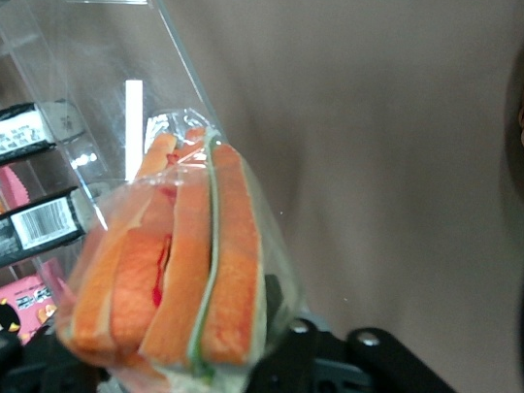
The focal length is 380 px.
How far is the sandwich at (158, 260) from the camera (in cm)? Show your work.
Actual size ≈ 5.6 cm
Endpoints: (79, 260), (262, 260)
Apparent size = 262 - 79 = 183 px
Depth = focal length × actual size / apparent size = 380 × 5.6 / 183 = 11.6 cm
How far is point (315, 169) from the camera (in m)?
0.334
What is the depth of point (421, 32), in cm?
31.9
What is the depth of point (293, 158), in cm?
33.3
